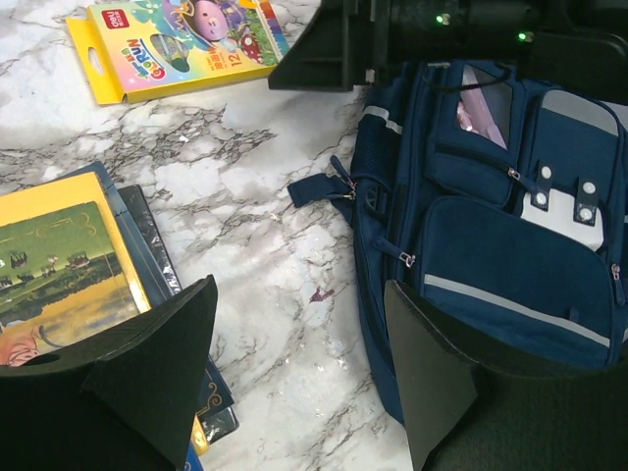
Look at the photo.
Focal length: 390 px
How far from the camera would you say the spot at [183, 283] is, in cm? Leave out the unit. 33.6
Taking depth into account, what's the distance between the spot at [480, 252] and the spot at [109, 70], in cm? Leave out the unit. 38.9
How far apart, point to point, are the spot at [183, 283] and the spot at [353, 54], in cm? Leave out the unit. 23.4
